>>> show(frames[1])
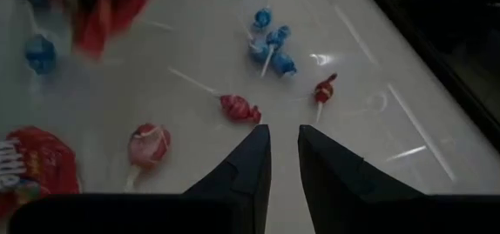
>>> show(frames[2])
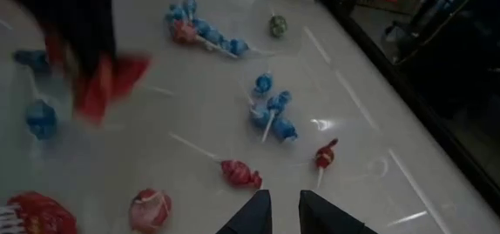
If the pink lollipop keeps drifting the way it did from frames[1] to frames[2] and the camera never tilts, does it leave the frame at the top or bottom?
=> bottom
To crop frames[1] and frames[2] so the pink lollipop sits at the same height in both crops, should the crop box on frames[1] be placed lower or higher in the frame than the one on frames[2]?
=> higher
